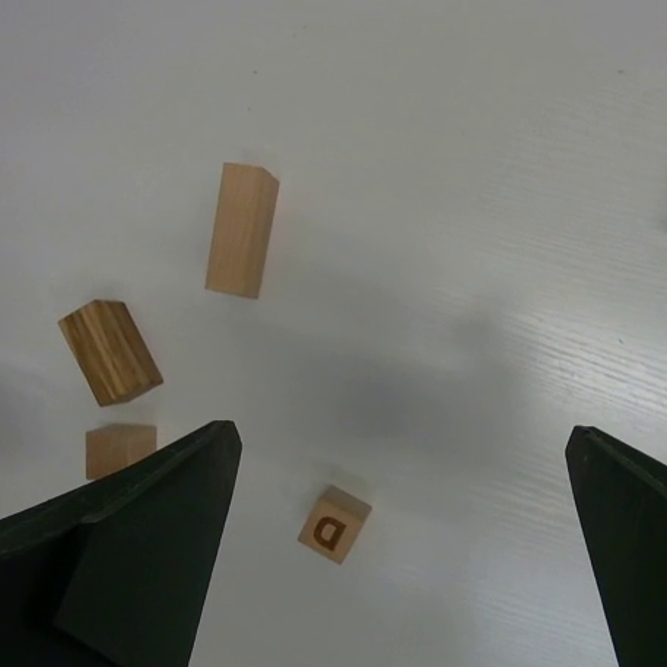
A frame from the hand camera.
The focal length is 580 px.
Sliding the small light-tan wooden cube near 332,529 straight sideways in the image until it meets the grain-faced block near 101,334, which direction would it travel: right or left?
Left
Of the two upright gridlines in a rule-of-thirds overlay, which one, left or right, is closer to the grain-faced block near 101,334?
Left
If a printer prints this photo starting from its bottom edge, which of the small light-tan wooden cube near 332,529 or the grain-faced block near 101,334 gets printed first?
The small light-tan wooden cube
